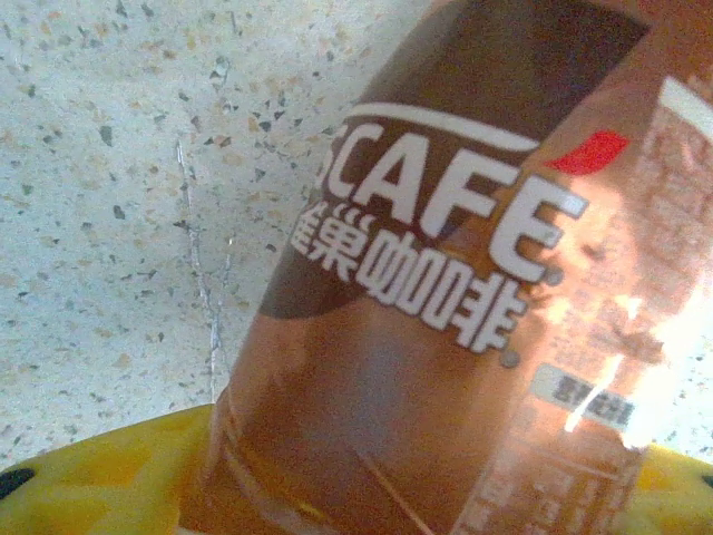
(1) So how far away from us is the surface at 185,292 in this picture, in centimetres? Roughly is fine. Tell me briefly.
Solution: Somewhere near 12 cm.
(2) Where along the depth axis is the surface at 472,22, counting from the camera, in centimetres? Roughly is fine. Tell me briefly.
Solution: Estimated at 6 cm.
(3) does the camera sit more than 5 cm from the surface at 152,285
Yes or no?
Solution: yes
(4) Looking at this photo, what's the depth of the surface at 137,319, in centimetres? Roughly is fine. Tell me briefly.
Solution: Roughly 12 cm from the viewpoint.
(5) What's the depth of the surface at 69,321 in this frame, in centimetres? Roughly is fine. Tell me briefly.
Solution: The camera is 12 cm from the surface at 69,321.
(6) Give me the depth of the surface at 192,253. Report lengths in centimetres. Roughly is fine. Tell me briefly.
Solution: Close to 11 cm.
